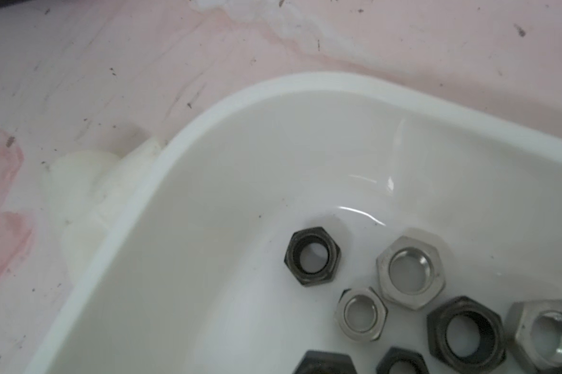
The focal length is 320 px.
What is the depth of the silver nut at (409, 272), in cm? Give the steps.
Actual size ≈ 2.5 cm
Edge pixels: (378, 280), (441, 265)
Apparent size = √((441 - 378)² + (280 - 265)²) = 65 px
Distance from the camera = focal length × actual size / apparent size = 320 × 2.5 / 65 = 12.3 cm
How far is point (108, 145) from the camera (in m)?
0.168
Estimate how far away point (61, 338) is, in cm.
8.7
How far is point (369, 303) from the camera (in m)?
0.126
